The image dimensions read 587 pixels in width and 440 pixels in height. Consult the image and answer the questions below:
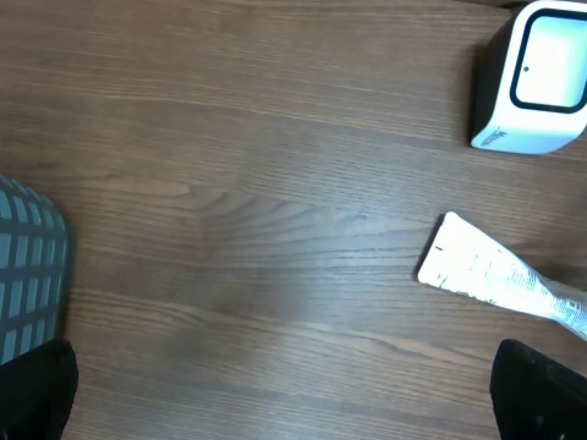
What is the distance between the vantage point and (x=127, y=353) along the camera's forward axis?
1.299ft

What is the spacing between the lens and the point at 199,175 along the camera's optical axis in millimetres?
417

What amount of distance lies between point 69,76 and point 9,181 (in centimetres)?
17.8

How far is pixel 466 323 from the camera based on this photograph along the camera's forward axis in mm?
414

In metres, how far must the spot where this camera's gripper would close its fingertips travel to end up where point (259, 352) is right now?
0.324

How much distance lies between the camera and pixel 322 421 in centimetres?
39.8

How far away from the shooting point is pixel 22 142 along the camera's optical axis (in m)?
0.412

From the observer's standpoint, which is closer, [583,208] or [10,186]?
[10,186]

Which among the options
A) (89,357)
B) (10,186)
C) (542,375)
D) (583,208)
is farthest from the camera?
(583,208)

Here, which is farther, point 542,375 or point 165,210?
point 165,210

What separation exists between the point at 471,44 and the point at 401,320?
1.020 ft

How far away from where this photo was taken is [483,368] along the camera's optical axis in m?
0.410

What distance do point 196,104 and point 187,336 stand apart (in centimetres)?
24.5

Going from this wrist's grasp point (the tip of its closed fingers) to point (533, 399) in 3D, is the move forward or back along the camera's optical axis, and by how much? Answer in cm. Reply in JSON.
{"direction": "back", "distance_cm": 1.9}

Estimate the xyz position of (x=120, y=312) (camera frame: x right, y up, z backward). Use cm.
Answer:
(-17.8, -9.5, -39.9)

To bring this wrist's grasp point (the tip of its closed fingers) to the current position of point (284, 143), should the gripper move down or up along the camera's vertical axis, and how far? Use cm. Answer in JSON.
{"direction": "up", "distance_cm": 11.6}

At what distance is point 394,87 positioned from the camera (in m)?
0.435

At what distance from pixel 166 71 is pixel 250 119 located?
0.106 metres

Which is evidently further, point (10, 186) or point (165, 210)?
point (165, 210)

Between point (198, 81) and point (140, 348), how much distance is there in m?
0.289

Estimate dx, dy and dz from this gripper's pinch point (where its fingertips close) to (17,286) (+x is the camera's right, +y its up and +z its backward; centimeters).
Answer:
(-20.2, -1.6, -19.2)

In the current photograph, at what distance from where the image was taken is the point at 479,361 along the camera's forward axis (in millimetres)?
411

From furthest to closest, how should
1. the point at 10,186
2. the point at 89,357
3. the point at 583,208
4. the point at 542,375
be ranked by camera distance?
the point at 583,208, the point at 89,357, the point at 10,186, the point at 542,375

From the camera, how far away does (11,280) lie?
27.6 cm

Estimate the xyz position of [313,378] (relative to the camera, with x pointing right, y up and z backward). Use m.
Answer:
(0.020, -0.161, -0.402)

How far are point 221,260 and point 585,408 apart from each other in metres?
0.364

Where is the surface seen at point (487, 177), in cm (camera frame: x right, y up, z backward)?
(20.6, 4.5, -43.0)
